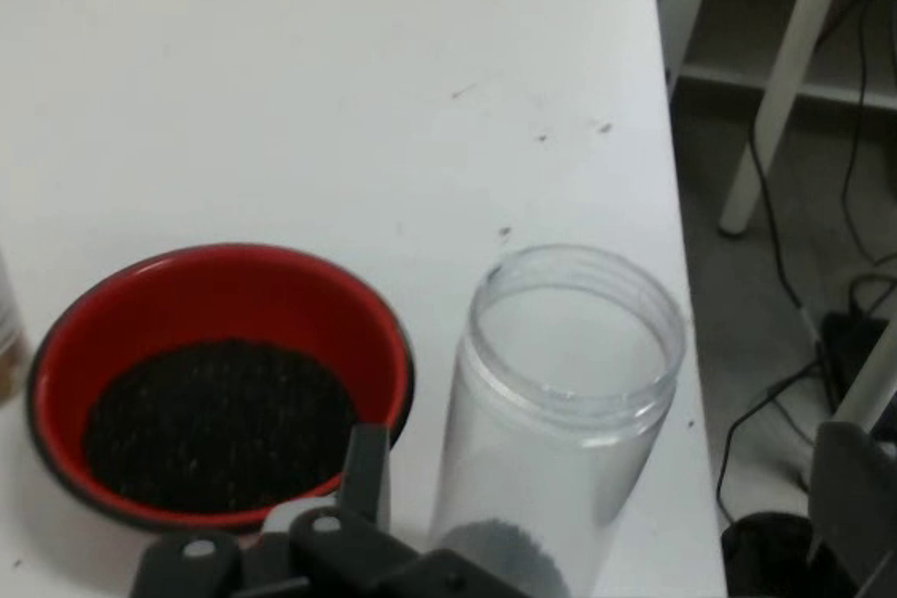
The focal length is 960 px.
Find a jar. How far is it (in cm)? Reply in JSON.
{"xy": [574, 337], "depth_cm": 29.4}
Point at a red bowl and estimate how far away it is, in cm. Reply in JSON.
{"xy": [288, 298], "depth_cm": 45.1}
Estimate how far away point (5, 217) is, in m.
0.538
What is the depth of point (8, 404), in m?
0.450
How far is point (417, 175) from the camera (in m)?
0.592
